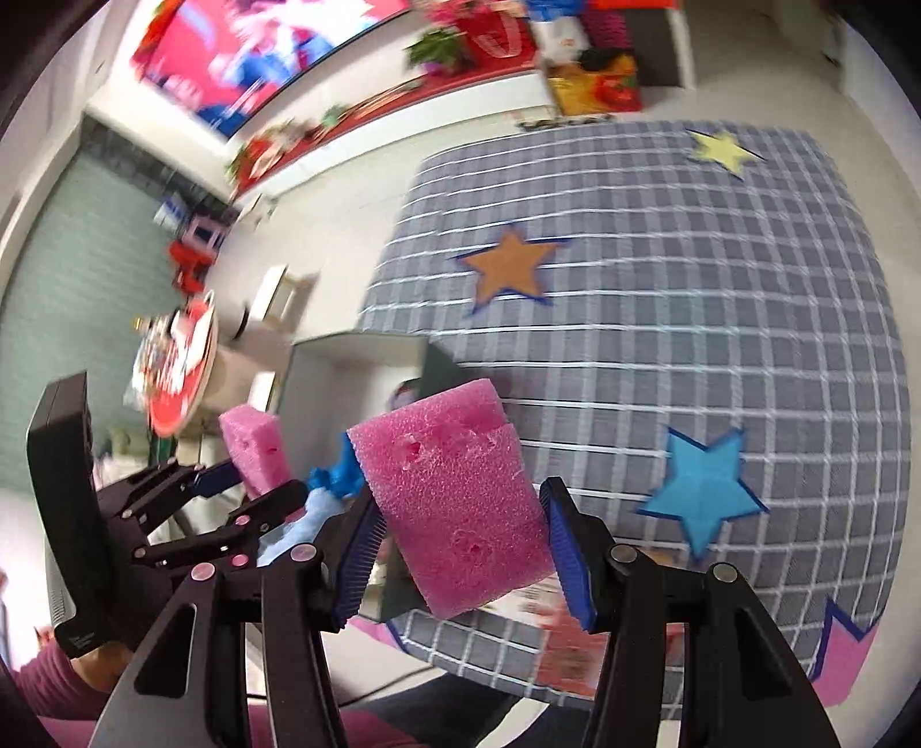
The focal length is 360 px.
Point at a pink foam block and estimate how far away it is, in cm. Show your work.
Location: (442, 468)
Edges: (388, 528), (524, 472)
Span in pixels = sqrt((524 - 388)^2 + (528 - 472)^2) = 147 px
Real span: about 4.7 cm
Distance from the camera = focal length * real span / span in pixels = 360 * 4.7 / 147 = 11.5 cm
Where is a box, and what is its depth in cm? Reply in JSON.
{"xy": [343, 380], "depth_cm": 48.0}
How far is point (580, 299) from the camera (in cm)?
36.8
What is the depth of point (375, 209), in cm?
151.7
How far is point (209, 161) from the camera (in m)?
1.959
